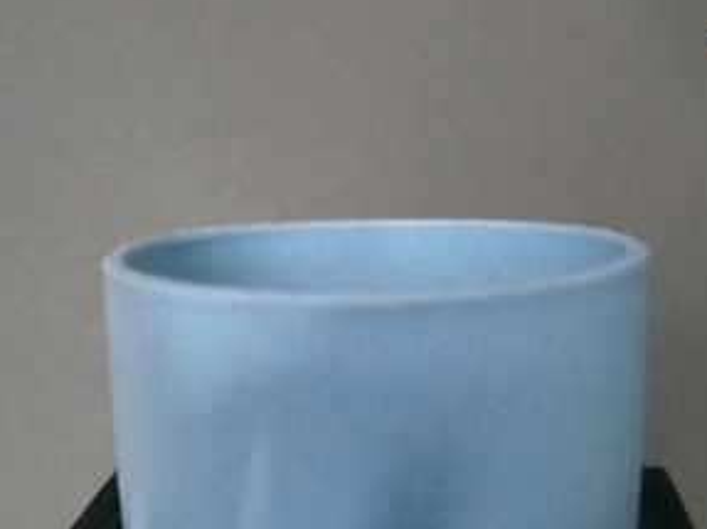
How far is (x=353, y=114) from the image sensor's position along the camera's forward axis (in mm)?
400

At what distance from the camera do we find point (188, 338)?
110 mm

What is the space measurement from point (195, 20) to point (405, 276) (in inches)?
9.68

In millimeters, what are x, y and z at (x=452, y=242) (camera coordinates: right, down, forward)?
(19, -4, 181)

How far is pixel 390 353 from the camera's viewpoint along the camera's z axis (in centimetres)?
10.3

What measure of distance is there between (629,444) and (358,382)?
0.148m

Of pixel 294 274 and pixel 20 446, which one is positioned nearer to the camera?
pixel 294 274

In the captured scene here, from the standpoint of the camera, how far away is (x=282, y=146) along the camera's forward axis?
409mm

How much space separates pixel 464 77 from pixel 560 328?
11.47 inches

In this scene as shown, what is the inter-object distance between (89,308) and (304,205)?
113 mm

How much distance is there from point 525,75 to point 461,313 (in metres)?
0.299

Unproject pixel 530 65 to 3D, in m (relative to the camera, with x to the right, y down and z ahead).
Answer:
(0.073, -0.082, 0.383)

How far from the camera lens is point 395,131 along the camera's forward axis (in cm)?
40.1

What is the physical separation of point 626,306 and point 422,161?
6.34 inches

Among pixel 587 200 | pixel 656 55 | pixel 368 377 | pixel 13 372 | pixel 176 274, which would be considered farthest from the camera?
pixel 13 372

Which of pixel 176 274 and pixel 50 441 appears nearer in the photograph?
pixel 176 274

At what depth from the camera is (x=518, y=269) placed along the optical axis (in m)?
0.184

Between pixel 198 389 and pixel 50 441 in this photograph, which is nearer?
pixel 198 389

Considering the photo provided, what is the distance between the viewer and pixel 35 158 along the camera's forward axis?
0.424m

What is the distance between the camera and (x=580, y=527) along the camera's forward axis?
119 mm

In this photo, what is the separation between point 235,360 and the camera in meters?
0.107

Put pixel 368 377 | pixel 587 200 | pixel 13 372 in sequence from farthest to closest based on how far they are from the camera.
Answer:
pixel 13 372 → pixel 587 200 → pixel 368 377

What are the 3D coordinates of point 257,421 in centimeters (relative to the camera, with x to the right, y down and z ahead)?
(-1.0, 1.7, 10.8)
